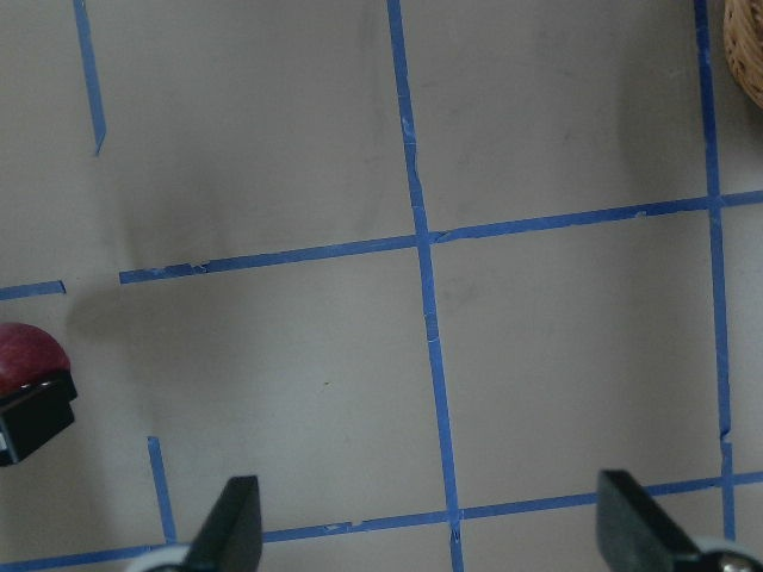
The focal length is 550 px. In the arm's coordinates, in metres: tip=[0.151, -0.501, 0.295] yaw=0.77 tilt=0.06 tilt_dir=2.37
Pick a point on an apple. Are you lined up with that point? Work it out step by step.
Apple: at (30, 352)
Where the gripper would land: (400, 337)
Error right in the image: about -0.258 m
Error up in the image: about 0.007 m, after correcting for the viewing angle (in raw pixels, the point is below the landing spot)
Image right, in the arm's axes = (cos(yaw), sin(yaw)) = (cos(0.77), sin(0.77)) = (0.718, 0.696)
Image up, in the arm's axes = (-sin(yaw), cos(yaw)) = (-0.696, 0.718)
Move = error right * image right + error up * image up = -0.258 * (0.718, 0.696) + 0.007 * (-0.696, 0.718) = (-0.190, -0.175) m
Target = tip + move = (0.151, -0.501) + (-0.190, -0.175) = (-0.039, -0.676) m
Length of the move = sqrt((-0.190)^2 + (-0.175)^2) = 0.258 m
Lined up (within 0.02 m)? 0.258 >= 0.02, so no
